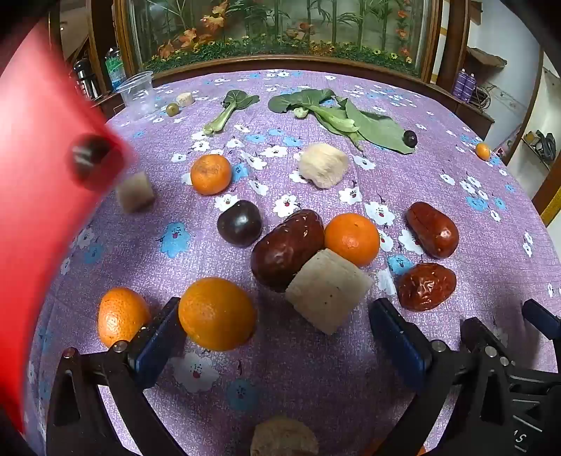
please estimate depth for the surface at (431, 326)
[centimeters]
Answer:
10.0 cm
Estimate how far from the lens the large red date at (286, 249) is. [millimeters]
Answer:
104 mm
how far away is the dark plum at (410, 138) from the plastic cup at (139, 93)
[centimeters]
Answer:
45.0 cm
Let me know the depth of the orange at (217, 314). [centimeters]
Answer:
8.0 cm
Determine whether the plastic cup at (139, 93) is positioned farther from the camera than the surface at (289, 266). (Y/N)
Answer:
Y
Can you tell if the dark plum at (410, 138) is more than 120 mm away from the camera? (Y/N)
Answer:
Y
